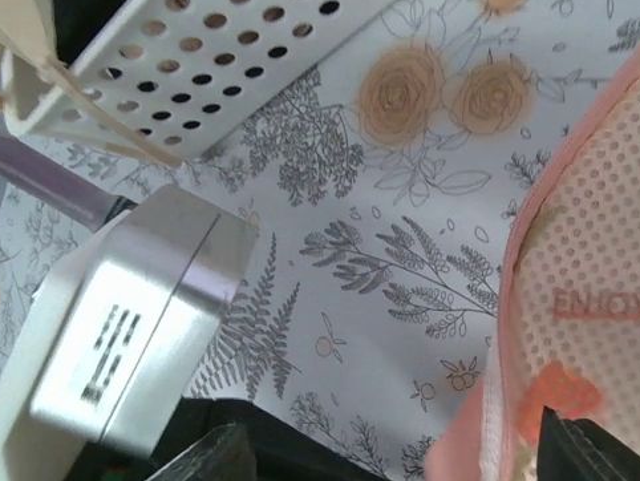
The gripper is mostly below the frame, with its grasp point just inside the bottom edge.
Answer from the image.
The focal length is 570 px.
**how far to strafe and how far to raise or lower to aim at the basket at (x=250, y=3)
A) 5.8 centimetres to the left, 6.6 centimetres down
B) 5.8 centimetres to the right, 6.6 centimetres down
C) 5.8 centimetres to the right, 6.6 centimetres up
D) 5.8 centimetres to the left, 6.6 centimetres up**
D

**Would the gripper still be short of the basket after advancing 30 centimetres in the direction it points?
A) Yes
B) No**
B

